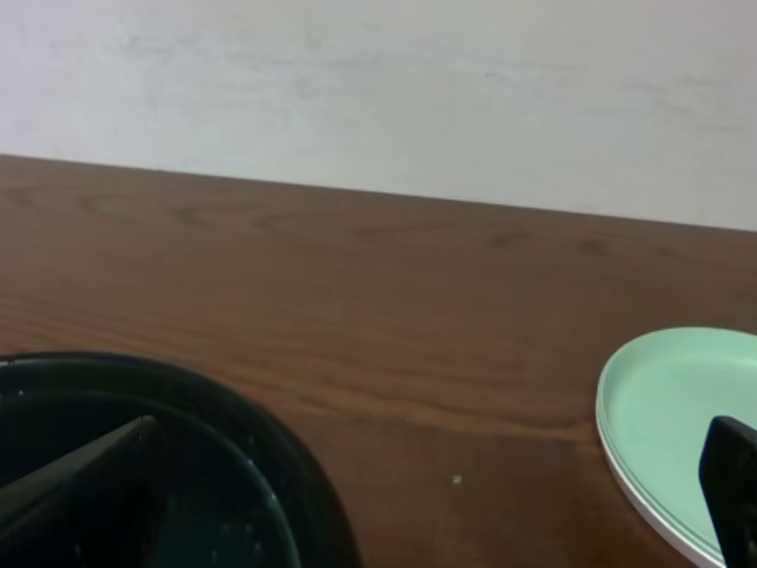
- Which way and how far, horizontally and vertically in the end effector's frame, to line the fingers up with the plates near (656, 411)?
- right 14.2 cm and down 14.9 cm
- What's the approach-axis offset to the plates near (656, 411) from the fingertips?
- ~19.6 cm
